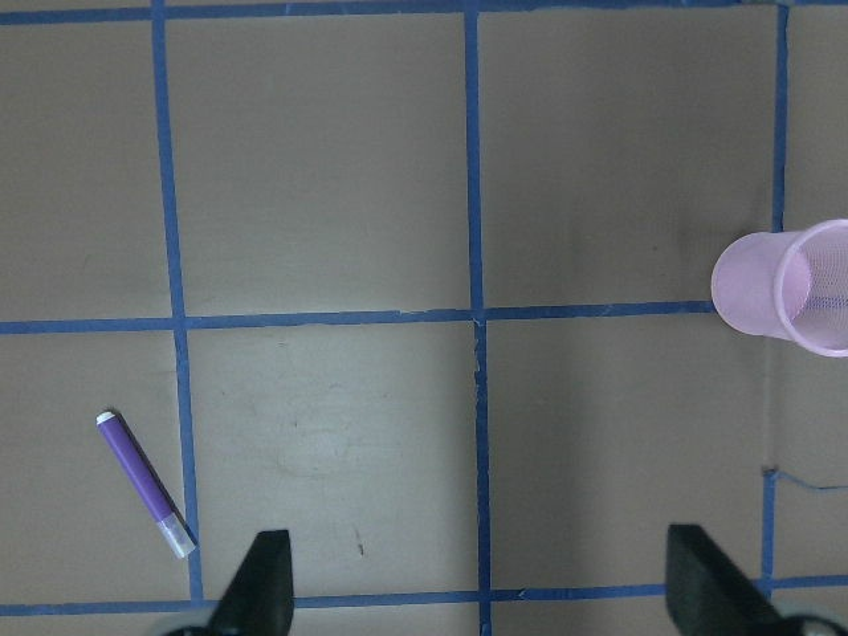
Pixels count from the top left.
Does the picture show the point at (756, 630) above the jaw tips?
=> no
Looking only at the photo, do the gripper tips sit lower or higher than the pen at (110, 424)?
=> lower
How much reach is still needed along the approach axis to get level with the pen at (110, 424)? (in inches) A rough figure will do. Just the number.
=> 13
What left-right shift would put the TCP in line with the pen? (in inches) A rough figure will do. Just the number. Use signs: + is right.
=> -11
